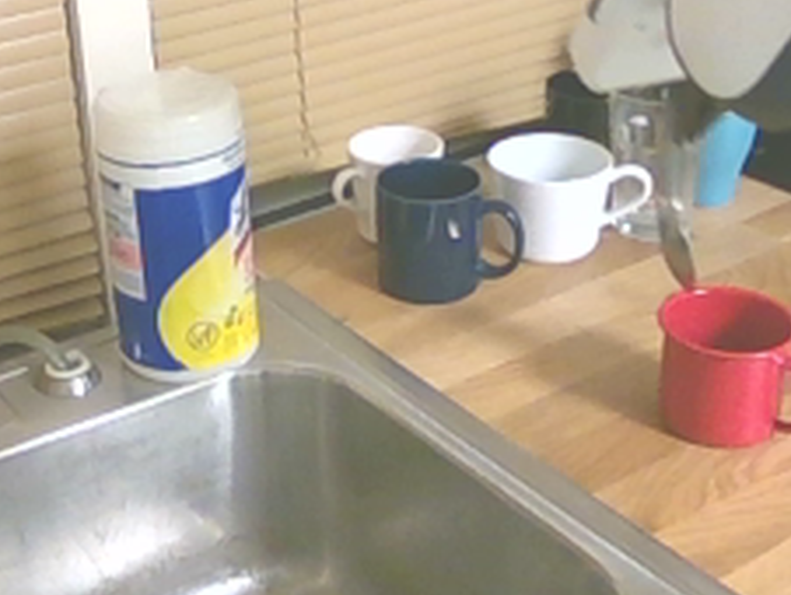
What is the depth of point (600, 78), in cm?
79.0
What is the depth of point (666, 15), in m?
0.75
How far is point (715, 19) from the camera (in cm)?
60.4
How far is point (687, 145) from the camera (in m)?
0.90
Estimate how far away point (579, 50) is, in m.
0.80
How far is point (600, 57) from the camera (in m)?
0.78
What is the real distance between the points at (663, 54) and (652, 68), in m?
0.01
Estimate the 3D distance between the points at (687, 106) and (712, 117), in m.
0.02
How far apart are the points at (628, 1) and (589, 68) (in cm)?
5.0
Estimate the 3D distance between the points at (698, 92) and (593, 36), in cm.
10.5
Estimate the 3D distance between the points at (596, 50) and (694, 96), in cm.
10.5
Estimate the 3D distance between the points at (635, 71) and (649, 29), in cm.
4.0
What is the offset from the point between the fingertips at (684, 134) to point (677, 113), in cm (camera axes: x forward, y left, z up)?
-2.1, 1.2, 1.3
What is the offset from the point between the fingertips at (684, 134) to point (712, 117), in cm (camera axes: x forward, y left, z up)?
-3.7, -0.5, 1.0
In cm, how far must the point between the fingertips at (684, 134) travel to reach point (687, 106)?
5.1
